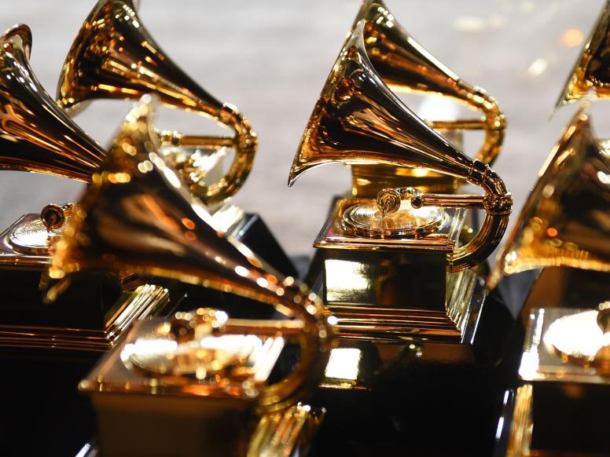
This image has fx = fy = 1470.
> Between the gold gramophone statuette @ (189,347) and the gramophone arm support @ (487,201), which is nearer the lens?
gold gramophone statuette
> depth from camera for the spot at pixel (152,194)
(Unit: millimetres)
758
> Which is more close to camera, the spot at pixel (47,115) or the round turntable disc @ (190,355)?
round turntable disc @ (190,355)
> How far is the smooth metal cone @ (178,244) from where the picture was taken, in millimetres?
749
